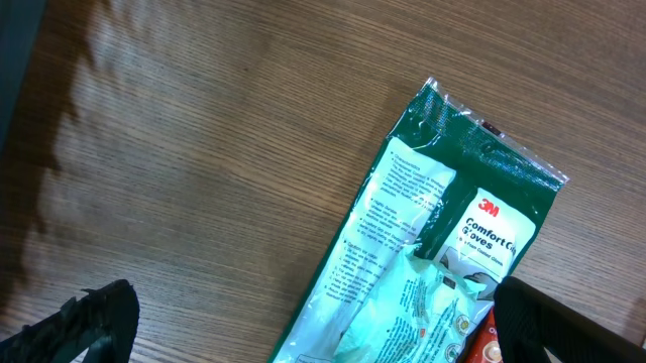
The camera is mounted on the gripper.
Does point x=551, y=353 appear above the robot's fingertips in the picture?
No
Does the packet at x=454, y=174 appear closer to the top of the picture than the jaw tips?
Yes
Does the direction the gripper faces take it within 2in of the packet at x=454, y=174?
No
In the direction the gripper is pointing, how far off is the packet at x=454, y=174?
13.7cm
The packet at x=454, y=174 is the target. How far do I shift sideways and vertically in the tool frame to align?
Right by 9.2cm, then down by 2.4cm
